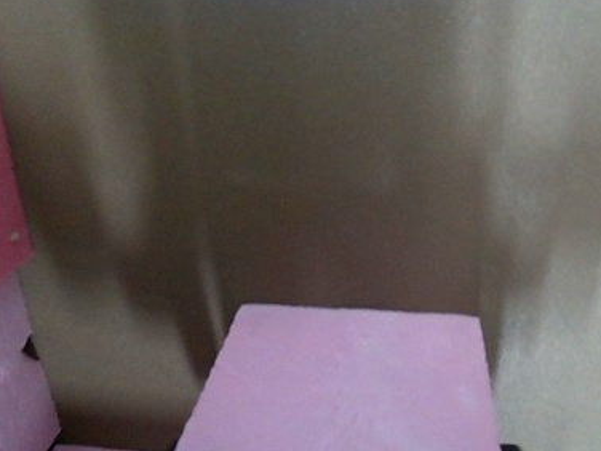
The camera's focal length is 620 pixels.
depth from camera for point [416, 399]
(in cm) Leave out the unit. 12.6
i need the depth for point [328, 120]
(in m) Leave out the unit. 0.140
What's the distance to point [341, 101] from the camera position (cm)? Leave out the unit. 13.8
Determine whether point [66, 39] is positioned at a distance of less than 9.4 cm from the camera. no
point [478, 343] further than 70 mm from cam yes
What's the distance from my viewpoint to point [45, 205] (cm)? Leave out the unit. 16.4
